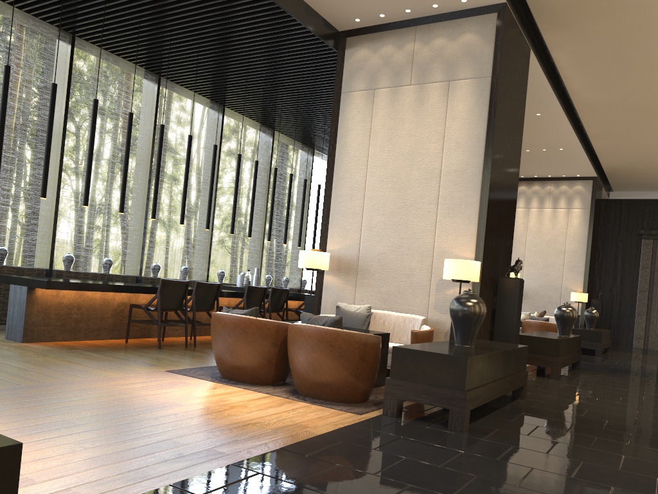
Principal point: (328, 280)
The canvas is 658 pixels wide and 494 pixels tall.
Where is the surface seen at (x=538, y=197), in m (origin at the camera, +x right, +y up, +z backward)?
(5.36, 2.13, -14.53)

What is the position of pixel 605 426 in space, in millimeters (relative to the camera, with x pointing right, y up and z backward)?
(2234, -1173, -4595)

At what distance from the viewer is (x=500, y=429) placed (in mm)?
4099

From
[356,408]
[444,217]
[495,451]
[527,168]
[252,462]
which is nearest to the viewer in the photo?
[252,462]

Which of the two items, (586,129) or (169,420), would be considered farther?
(586,129)

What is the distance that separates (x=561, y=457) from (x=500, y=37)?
4639 millimetres

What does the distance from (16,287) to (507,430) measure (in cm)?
524

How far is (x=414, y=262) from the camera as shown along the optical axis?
6.61 metres

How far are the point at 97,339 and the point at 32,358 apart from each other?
65.8 inches

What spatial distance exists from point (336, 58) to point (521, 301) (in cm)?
395

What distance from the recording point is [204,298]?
7346 millimetres

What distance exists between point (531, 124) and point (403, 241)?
5160 mm

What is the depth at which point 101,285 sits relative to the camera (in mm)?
6501

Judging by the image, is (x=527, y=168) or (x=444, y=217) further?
(x=527, y=168)

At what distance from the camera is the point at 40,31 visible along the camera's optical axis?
7295 mm

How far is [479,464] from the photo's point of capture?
320 cm

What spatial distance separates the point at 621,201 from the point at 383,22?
12.1 metres

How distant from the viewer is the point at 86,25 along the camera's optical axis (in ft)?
23.9

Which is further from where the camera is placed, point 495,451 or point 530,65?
point 530,65

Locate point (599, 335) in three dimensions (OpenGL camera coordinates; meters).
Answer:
(5.50, -1.11, -11.58)

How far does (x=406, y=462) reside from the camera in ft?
10.2

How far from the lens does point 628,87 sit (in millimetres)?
8759

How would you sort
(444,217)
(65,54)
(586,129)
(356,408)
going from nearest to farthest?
(356,408) < (444,217) < (65,54) < (586,129)
